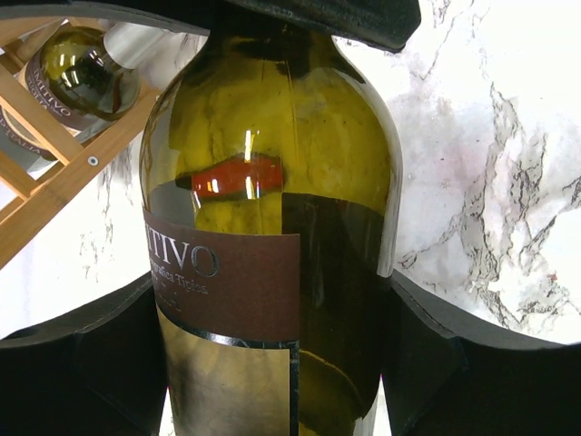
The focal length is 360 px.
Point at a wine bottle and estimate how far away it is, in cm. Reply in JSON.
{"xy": [270, 154], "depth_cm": 7.6}
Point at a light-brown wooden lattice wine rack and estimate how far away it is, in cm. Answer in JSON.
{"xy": [41, 197], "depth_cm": 25.3}
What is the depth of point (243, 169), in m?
0.077
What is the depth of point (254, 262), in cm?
7.7
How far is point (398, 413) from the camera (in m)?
0.106
